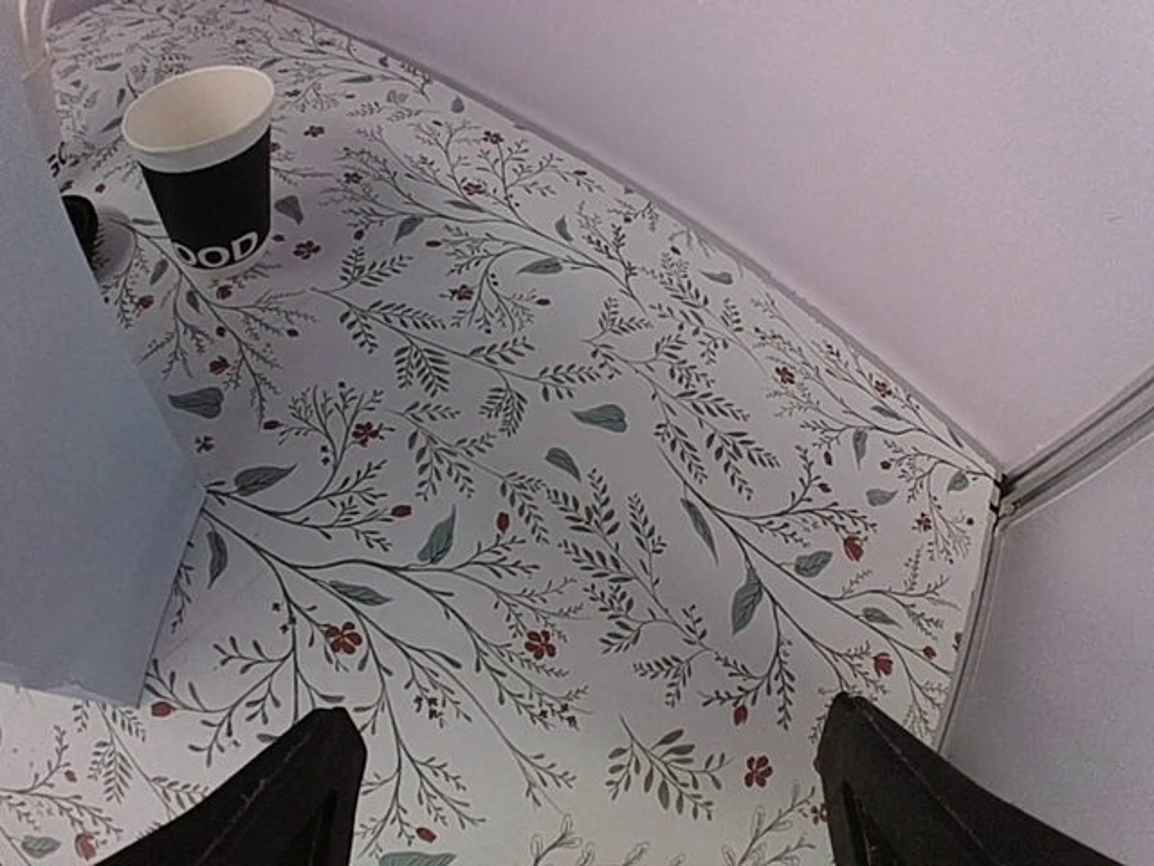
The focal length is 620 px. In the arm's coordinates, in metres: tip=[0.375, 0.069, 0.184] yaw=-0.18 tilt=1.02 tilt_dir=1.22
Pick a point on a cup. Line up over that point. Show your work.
Cup: pixel (193, 130)
Where the gripper would land: (480, 759)
Gap right in the picture ~ -0.206 m
Gap up in the picture ~ 0.297 m
Picture right, in the arm's axes = (cos(yaw), sin(yaw)) = (cos(-0.18), sin(-0.18)) = (0.984, -0.179)
Picture up, in the arm's axes = (-sin(yaw), cos(yaw)) = (0.179, 0.984)
Move = gap right * picture right + gap up * picture up = -0.206 * (0.984, -0.179) + 0.297 * (0.179, 0.984) = (-0.150, 0.329) m
Goal = tip + move = (0.375, 0.069) + (-0.150, 0.329) = (0.225, 0.398) m
Distance to move = sqrt((-0.150)**2 + 0.329**2) = 0.362 m
Lined up before the move (within 0.02 m)? 0.362 >= 0.02, so no
